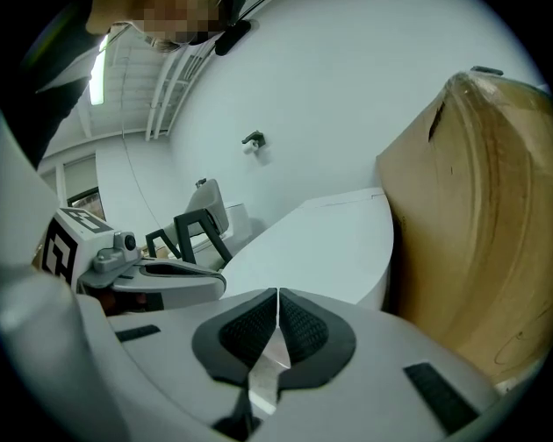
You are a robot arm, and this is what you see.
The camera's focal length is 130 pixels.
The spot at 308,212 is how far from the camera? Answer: Close to 524mm.
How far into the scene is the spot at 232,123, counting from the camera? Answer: Close to 1098mm.
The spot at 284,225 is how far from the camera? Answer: Around 466mm.
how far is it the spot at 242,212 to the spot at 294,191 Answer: They're about 492mm apart.
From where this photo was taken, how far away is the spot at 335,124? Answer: About 671mm.
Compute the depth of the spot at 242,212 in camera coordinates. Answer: Looks like 1165mm.
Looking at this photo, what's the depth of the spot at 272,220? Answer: Roughly 1238mm.
